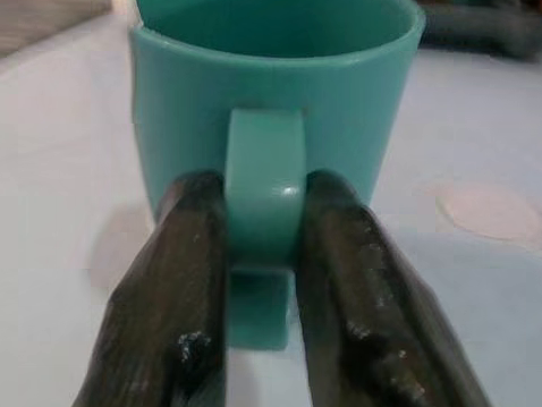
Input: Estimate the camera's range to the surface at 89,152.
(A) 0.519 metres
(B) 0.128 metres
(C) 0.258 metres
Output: (C)
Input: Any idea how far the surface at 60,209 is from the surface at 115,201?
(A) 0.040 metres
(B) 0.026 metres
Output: (B)
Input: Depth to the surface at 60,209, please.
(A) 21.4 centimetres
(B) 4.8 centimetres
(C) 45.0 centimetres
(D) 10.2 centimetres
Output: (A)
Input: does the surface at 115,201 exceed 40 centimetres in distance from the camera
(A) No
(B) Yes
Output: (A)
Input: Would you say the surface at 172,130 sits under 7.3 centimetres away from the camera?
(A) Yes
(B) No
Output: (B)
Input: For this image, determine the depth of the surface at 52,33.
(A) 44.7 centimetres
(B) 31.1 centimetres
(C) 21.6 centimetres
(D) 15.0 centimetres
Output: (A)
